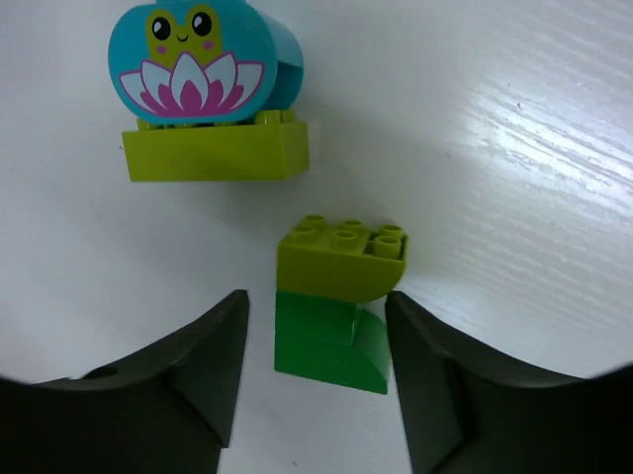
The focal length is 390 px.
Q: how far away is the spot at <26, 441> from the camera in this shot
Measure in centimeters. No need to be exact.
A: Approx. 4 centimeters.
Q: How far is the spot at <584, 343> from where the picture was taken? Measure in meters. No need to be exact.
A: Approx. 0.16 meters.
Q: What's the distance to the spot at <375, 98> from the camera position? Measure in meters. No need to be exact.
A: Approx. 0.15 meters.
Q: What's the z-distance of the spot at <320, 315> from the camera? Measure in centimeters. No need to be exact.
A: Approx. 14 centimeters.
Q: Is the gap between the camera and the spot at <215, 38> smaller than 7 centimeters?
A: No.
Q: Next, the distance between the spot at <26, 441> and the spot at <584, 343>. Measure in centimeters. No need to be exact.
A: Approx. 18 centimeters.
